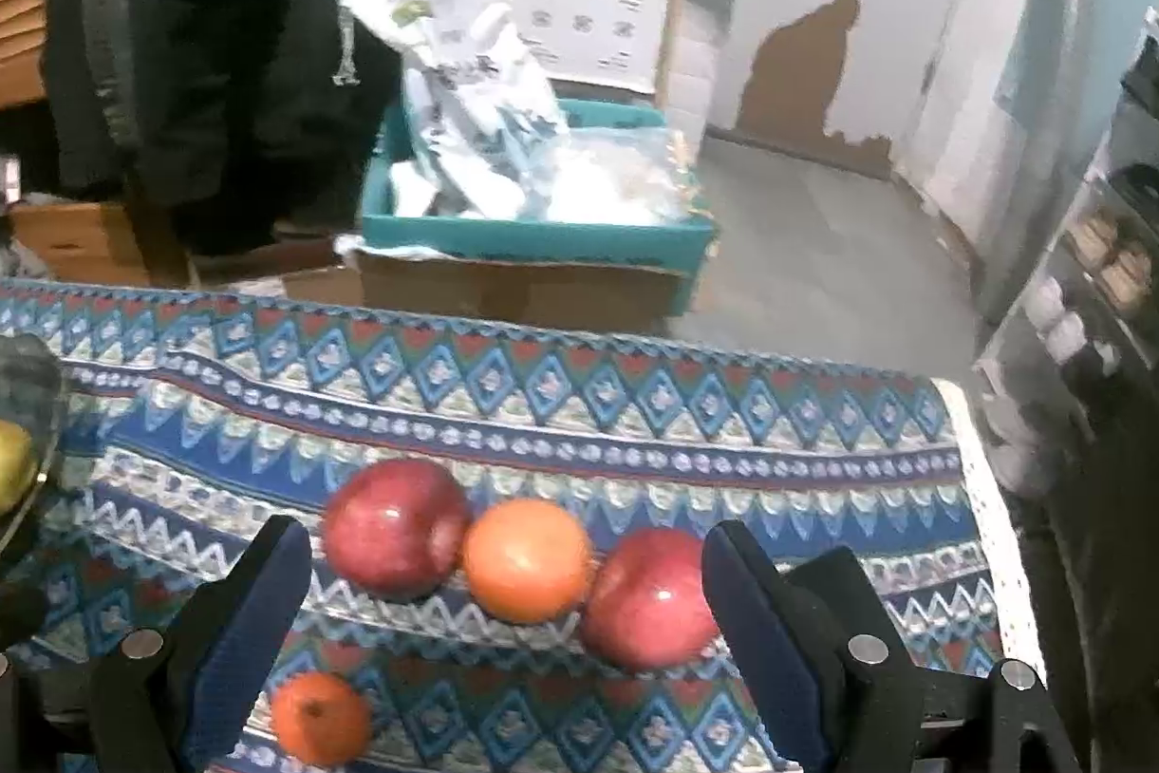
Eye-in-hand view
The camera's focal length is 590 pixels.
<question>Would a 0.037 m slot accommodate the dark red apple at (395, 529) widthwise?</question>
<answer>No.</answer>
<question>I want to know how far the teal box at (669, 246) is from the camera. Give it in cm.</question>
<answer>55.0 cm.</answer>
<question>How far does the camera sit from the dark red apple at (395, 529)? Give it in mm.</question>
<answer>249 mm.</answer>
